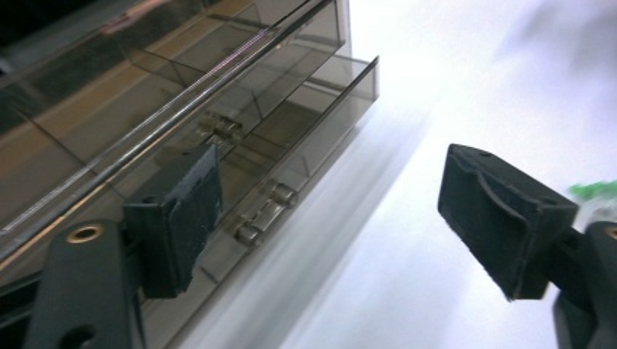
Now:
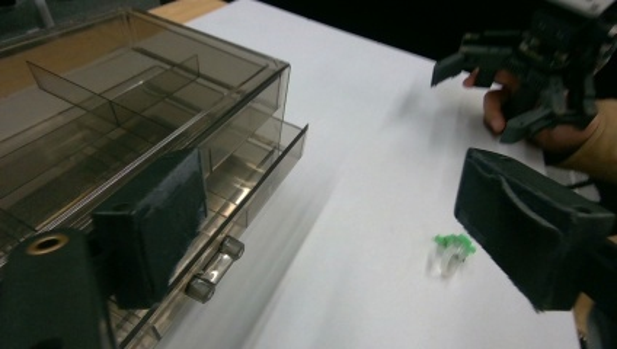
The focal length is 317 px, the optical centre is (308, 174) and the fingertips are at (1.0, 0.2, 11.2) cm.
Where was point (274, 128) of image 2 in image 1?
[343, 70]
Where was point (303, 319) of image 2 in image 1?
[378, 278]
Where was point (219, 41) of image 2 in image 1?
out of view
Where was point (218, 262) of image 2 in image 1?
[268, 209]
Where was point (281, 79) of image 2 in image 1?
[338, 6]
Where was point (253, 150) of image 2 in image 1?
[317, 96]
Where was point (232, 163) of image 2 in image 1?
[288, 110]
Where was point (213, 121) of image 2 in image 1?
[245, 62]
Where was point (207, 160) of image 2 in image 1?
[253, 106]
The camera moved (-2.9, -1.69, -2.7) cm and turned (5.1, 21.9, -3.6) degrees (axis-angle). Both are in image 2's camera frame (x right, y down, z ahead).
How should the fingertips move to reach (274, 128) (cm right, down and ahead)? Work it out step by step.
Match in image 1: (343, 70)
Lens distortion: small
Corrected for the turn = (343, 70) rotated by (-5.1, -21.9, 3.6) degrees = (226, 97)
Shift in x = 226 - 274 = -48 px
Pixels from centre = 226 - 308 = -82 px
Depth = (focal length · move right - pixels from centre · move ahead) / shift = (317 · (-2.9) - (-82) · (-2.7)) / (-48) = (-919.3 - 221.4) / (-48) = -1140.7 / (-48) = 23.8 cm
Right of the camera = (x - centre x) · depth / focal length = (274 - 308) · 23.8 / 317 = -2.6 cm
Down from the camera = (y - centre y) · depth / focal length = (128 - 174) · 23.8 / 317 = -3.5 cm
Offset = (right, down, depth) - fingertips = (-2.6, -3.5, 23.8) - (1.0, 0.2, 11.2) = (-3.6, -3.7, 12.6) cm
Between the fingers? no
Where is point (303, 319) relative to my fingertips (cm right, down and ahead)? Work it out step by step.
Match in image 1: (378, 278)
Lens distortion: small
Corrected for the turn = (378, 278) rotated by (-5.1, -21.9, 3.6) degrees = (248, 310)
Shift in x = 248 - 303 = -55 px
Pixels from centre = 248 - 308 = -60 px
Depth = (focal length · move right - pixels from centre · move ahead) / shift = (317 · (-2.9) - (-60) · (-2.7)) / (-55) = (-919.3 - 162) / (-55) = -1081.3 / (-55) = 19.7 cm
Right of the camera = (x - centre x) · depth / focal length = (303 - 308) · 19.7 / 317 = -0.3 cm
Down from the camera = (y - centre y) · depth / focal length = (319 - 174) · 19.7 / 317 = 9.0 cm
Offset = (right, down, depth) - fingertips = (-0.3, 9.0, 19.7) - (1.0, 0.2, 11.2) = (-1.3, 8.8, 8.5) cm
Between the fingers? no
